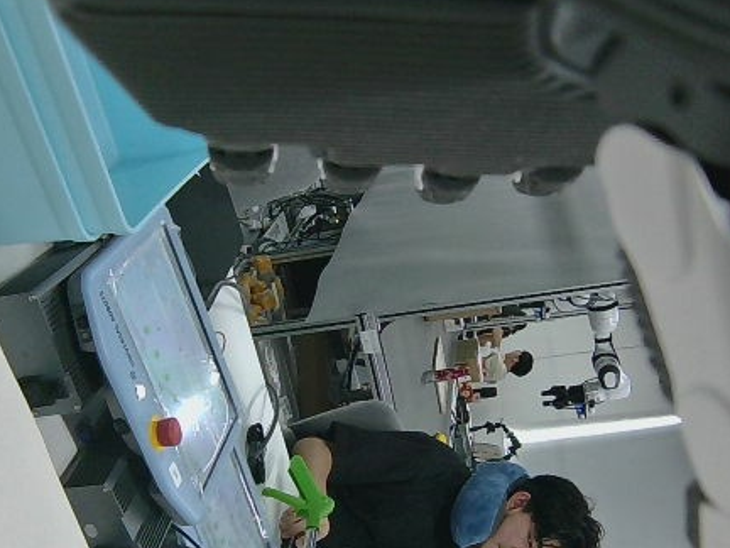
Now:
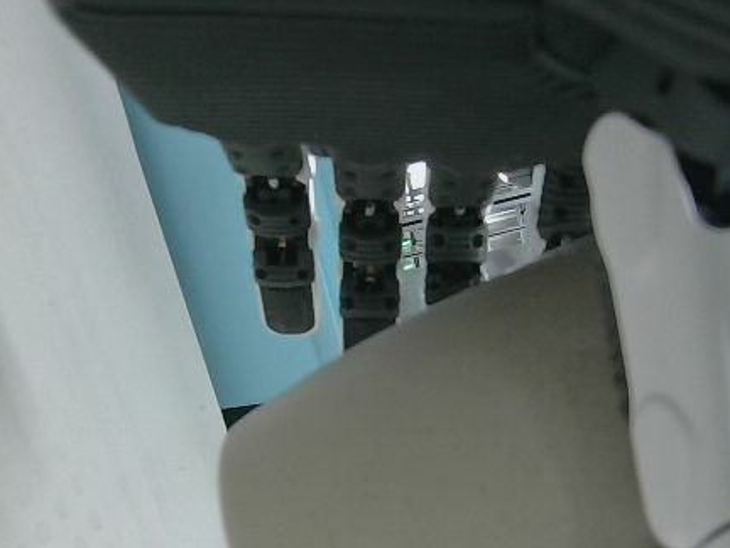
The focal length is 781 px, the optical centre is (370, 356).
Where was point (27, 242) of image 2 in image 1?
out of view
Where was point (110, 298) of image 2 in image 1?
out of view
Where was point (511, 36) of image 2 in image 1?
on the gripper
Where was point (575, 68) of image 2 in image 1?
on the gripper
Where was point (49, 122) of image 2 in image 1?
out of view
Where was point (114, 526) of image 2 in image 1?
out of view
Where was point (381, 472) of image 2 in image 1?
out of view
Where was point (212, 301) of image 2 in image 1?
out of view
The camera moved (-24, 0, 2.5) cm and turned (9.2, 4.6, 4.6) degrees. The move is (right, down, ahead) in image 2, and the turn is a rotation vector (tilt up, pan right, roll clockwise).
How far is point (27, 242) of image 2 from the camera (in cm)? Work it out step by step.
In image 1: out of view, so can't triangulate
Depth ≈ 31.2 cm
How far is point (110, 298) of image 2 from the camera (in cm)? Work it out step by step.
In image 1: out of view, so can't triangulate
Depth ≈ 37.9 cm
